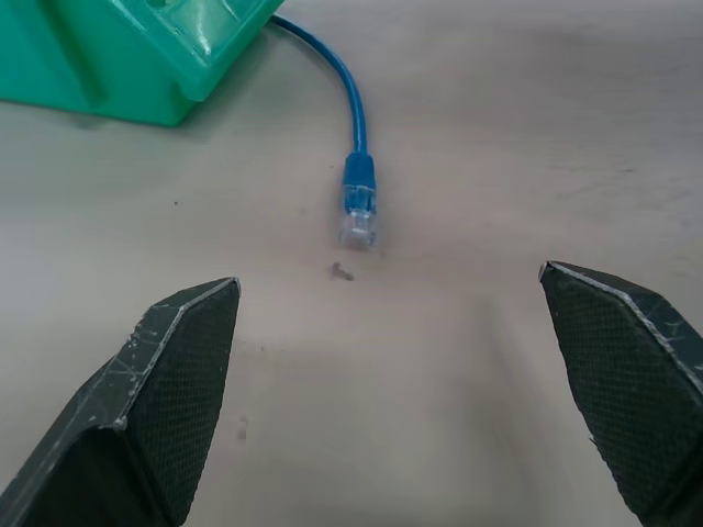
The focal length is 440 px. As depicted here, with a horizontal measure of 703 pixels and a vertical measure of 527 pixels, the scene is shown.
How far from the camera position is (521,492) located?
84 millimetres

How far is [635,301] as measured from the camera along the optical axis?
71mm

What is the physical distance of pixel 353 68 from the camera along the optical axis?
19.1cm

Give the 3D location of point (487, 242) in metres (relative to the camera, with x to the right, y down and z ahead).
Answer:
(0.041, -0.007, 0.131)

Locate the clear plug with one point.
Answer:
[360, 227]

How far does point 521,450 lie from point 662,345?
40mm

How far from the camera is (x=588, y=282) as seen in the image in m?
0.081

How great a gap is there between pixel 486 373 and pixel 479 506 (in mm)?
30

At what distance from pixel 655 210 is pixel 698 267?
24 millimetres

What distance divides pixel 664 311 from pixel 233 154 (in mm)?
140

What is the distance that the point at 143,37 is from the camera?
144mm

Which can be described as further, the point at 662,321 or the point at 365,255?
the point at 365,255

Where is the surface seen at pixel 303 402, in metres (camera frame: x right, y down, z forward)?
(-0.011, 0.033, 0.103)

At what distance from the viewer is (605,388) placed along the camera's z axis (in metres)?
0.075

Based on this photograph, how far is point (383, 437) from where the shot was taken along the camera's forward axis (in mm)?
99

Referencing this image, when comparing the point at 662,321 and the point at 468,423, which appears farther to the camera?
the point at 468,423

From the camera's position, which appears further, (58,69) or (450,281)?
(58,69)

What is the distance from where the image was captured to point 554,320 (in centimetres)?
9.2
